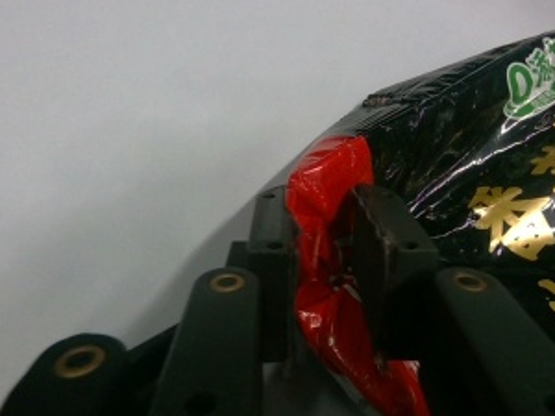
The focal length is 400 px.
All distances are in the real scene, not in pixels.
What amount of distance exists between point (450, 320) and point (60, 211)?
0.104m

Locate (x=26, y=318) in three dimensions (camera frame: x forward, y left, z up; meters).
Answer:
(0.100, 0.062, -0.027)

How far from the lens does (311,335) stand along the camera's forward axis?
0.082 metres

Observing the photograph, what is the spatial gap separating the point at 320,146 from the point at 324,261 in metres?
0.026

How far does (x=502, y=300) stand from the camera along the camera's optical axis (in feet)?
0.204

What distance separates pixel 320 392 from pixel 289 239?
4.1cm

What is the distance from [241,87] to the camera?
144 mm

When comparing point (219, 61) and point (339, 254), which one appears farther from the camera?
point (219, 61)

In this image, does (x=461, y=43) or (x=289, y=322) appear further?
(x=461, y=43)

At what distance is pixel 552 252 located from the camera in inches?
3.56

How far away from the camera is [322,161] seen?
0.084 meters

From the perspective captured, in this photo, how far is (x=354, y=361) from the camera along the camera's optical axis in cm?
8.1

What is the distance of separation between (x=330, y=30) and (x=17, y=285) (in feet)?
0.464

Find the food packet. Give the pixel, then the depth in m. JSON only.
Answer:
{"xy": [489, 171], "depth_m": 0.100}

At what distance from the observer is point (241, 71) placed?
148 mm

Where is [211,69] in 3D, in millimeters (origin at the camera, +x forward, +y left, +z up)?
(147, 24, 51)

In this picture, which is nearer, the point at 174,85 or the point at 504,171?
the point at 504,171

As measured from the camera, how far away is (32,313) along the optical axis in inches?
3.97
